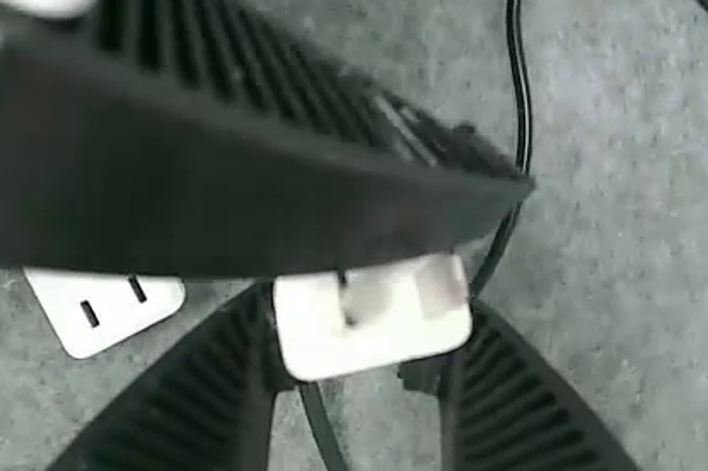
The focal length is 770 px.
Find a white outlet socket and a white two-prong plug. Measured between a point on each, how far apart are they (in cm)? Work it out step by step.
White outlet socket: pixel (101, 311), depth ≈ 18.4 cm
White two-prong plug: pixel (359, 314), depth ≈ 10.7 cm
Gap across the image ≈ 6.8 cm
Depth gap = 18.4 − 10.7 = 7.7 cm
Total distance = √(gap across the image² + depth gap²) = √(6.8² + 7.7²) = 10.3 cm
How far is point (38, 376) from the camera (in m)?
0.20
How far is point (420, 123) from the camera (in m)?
0.09
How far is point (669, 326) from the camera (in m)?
0.26
